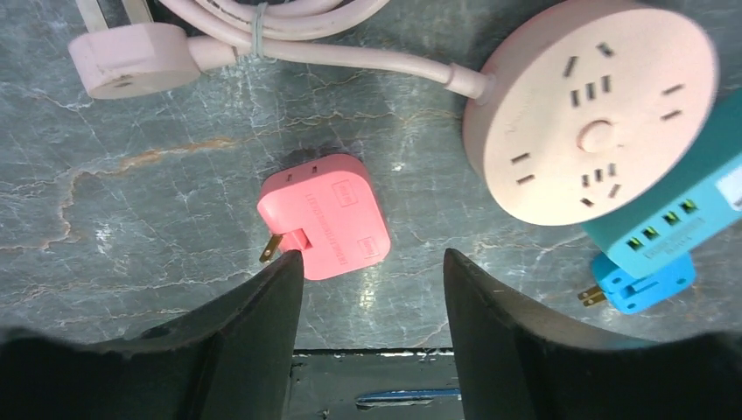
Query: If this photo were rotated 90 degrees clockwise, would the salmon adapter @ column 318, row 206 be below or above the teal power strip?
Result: above
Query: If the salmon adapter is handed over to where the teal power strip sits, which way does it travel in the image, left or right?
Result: right
